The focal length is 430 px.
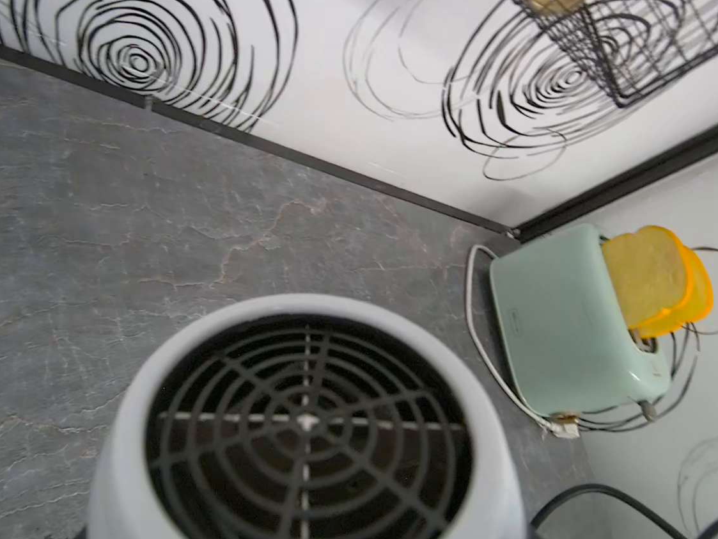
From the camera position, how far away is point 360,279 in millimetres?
534

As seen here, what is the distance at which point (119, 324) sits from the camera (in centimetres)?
32.2

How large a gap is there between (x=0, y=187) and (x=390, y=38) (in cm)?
38.6

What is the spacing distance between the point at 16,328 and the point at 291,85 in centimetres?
35.4

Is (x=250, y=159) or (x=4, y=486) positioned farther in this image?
(x=250, y=159)

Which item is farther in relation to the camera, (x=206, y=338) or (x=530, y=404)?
(x=530, y=404)

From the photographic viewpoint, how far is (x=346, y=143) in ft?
1.930

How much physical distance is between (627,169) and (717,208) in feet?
0.427

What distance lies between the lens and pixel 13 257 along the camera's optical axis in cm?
28.4

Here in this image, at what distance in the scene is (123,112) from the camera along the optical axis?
39.0 cm

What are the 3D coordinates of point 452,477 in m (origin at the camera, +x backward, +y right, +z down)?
(-0.066, 0.013, 0.029)

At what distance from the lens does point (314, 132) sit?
554mm

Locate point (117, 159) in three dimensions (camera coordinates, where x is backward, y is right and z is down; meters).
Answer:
(-0.368, -0.223, -0.095)

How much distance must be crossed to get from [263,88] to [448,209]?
41.8 cm

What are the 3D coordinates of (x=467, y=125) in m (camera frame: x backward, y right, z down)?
(-0.611, 0.141, -0.183)

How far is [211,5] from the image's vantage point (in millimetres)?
378

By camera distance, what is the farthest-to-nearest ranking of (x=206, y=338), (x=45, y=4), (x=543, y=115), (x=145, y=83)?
(x=543, y=115) → (x=145, y=83) → (x=45, y=4) → (x=206, y=338)

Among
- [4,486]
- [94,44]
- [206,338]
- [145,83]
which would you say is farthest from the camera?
[145,83]

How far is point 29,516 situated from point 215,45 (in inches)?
15.75

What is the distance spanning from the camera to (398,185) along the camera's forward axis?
697 mm

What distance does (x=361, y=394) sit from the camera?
0.075 meters

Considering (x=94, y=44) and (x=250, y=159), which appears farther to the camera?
(x=250, y=159)

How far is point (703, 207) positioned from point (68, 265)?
87.9 centimetres
